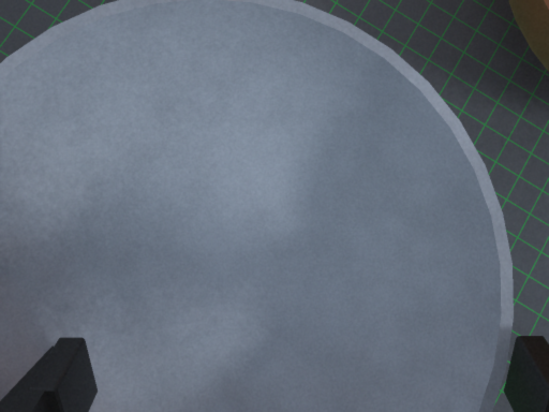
The camera sees the spot at pixel <332, 147> at a depth of 14.5 cm.
The distance between the lens and the bowl located at <246, 216> is 14.9 cm.
Relative to the camera, the spot at pixel <94, 2> sits at a depth of 15.6 cm.
Looking at the spot at pixel <423, 102> and the spot at pixel <17, 46>, the one further back is the spot at pixel <17, 46>.
